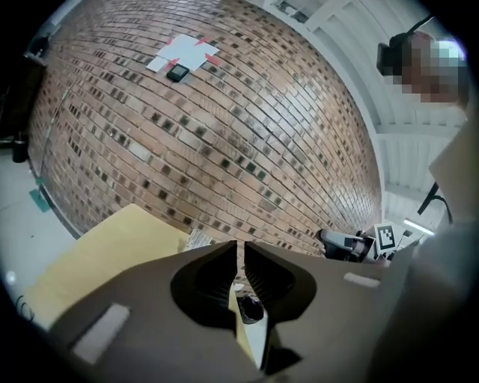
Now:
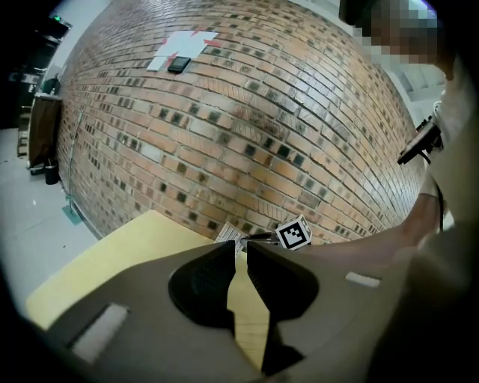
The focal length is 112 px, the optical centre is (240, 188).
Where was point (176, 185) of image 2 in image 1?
[159, 183]
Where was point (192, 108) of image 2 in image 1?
[183, 120]
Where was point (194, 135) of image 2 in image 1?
[181, 143]
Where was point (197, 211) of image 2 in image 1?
[175, 208]
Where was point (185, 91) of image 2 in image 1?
[179, 102]
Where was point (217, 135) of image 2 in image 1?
[200, 147]
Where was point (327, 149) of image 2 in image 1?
[285, 169]
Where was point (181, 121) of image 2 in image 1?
[171, 129]
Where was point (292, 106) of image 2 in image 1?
[263, 133]
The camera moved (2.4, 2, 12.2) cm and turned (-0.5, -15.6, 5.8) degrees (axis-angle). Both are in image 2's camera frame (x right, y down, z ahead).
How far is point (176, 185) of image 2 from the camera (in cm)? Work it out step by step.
In image 1: (159, 183)
Lens distortion: too large to triangulate
Estimated depth: about 45.2 cm
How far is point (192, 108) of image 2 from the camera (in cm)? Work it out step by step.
In image 1: (183, 120)
Lens distortion: too large to triangulate
Estimated depth: about 37.6 cm
